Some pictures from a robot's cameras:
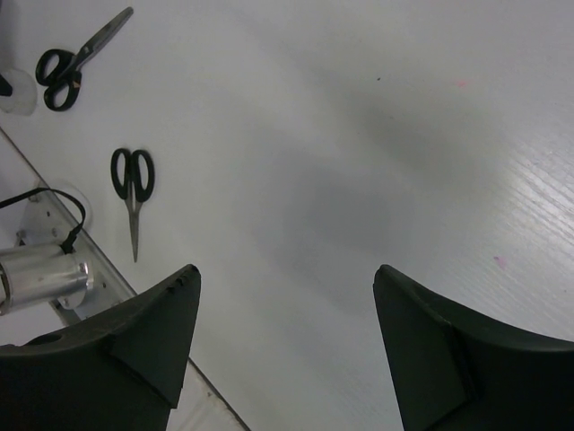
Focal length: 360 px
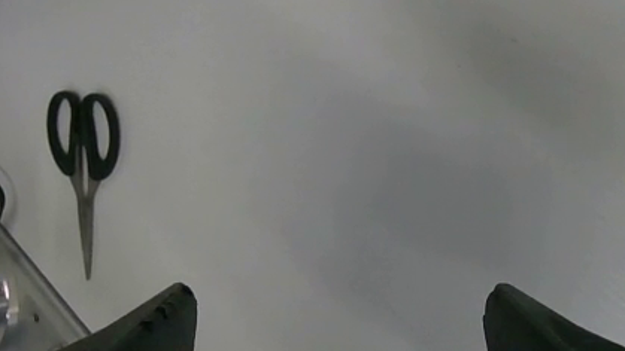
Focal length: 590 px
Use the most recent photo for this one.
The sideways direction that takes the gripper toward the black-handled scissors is left.
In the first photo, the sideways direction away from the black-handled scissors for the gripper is right.
